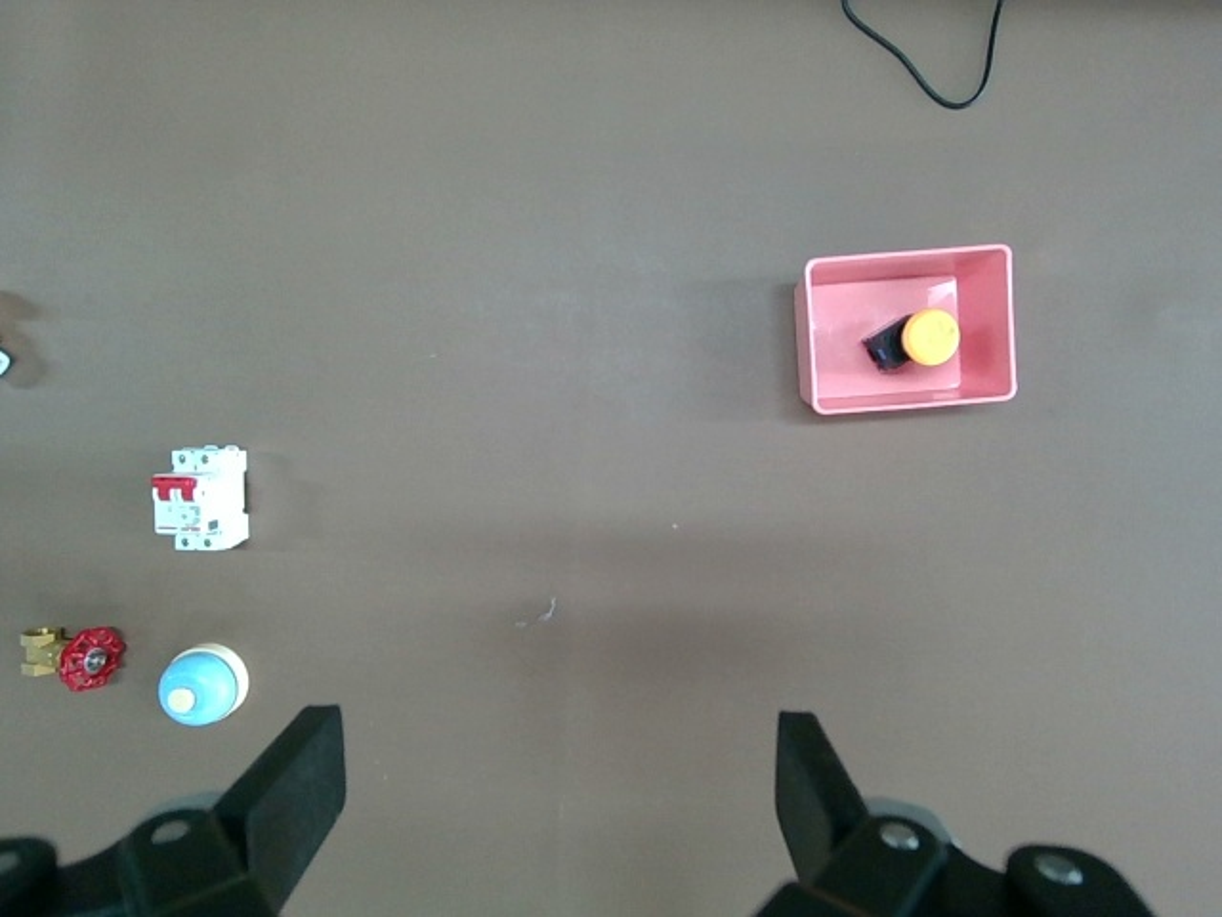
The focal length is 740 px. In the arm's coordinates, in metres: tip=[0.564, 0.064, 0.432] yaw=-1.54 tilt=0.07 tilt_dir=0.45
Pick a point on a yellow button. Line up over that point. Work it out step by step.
Yellow button: pixel (930, 333)
Spot straight below the gripper: (613, 508)
Error right in the image ≈ 0.220 m
Error up in the image ≈ 0.125 m
Image right, in the arm's axes = (cos(yaw), sin(yaw)) = (cos(-1.54), sin(-1.54)) = (0.031, -1.000)
Image up, in the arm's axes = (-sin(yaw), cos(yaw)) = (1.000, 0.031)
Move = error right * image right + error up * image up = 0.220 * (0.031, -1.000) + 0.125 * (1.000, 0.031) = (0.132, -0.216) m
Goal = tip + move = (0.564, 0.064) + (0.132, -0.216) = (0.696, -0.152) m
Distance to move = sqrt(0.132^2 + (-0.216)^2) = 0.253 m
Lined up to begin with (within 0.02 m)? 0.253 >= 0.02, so no
